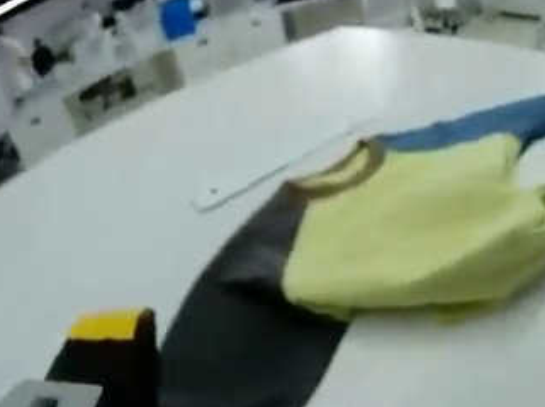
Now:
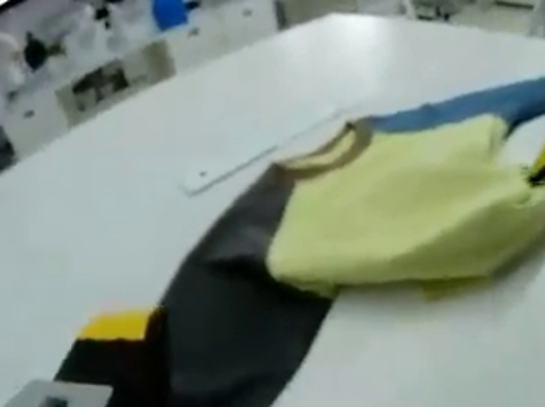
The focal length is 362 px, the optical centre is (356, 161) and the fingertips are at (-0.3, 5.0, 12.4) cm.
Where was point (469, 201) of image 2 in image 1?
[485, 224]
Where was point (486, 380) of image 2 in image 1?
[500, 402]
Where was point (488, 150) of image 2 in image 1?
[502, 170]
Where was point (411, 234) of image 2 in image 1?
[428, 257]
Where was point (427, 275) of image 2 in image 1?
[444, 299]
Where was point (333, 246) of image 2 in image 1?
[349, 268]
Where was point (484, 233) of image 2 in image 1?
[501, 256]
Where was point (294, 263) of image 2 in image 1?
[310, 286]
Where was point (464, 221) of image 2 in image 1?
[481, 244]
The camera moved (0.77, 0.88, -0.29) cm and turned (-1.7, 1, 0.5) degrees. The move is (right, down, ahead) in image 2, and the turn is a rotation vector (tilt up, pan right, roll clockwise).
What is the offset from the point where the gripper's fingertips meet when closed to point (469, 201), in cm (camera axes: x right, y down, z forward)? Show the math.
Match in image 1: (485, 224)
Lens distortion: too large to triangulate
Estimated depth ≈ 24.8 cm
Right of the camera ≈ 8.0 cm
Down from the camera ≈ 2.9 cm
Offset = (right, down, depth) − fingertips = (8.0, 2.9, 24.8) − (-0.3, 5.0, 12.4) = (8.3, -2.1, 12.4) cm
Between the fingers? no
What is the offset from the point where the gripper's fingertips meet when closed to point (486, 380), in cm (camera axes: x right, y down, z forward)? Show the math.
Match in image 1: (500, 402)
Lens distortion: too large to triangulate
Estimated depth ≈ 17.9 cm
Right of the camera ≈ 7.8 cm
Down from the camera ≈ 13.3 cm
Offset = (right, down, depth) − fingertips = (7.8, 13.3, 17.9) − (-0.3, 5.0, 12.4) = (8.1, 8.3, 5.5) cm
Between the fingers? no
